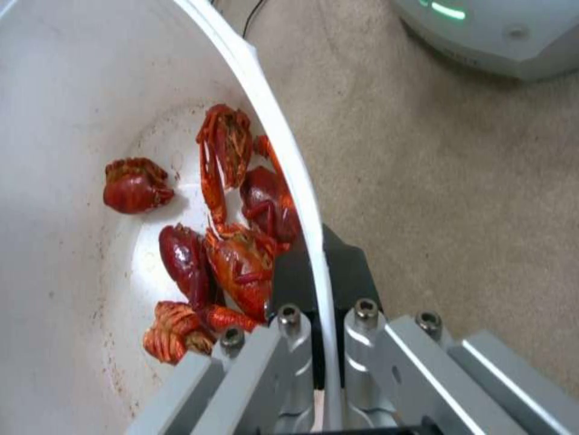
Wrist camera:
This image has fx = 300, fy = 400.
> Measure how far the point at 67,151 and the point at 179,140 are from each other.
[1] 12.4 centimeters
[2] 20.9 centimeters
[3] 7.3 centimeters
3
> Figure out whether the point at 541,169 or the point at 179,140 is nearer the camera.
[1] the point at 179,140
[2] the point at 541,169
1
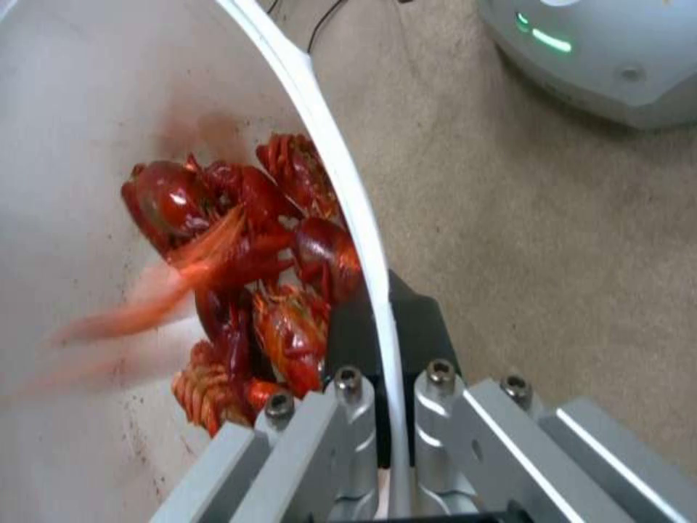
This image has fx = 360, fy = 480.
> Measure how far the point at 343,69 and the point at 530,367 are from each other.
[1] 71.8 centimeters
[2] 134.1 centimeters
1
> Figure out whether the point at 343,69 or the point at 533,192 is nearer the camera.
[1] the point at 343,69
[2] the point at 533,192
2
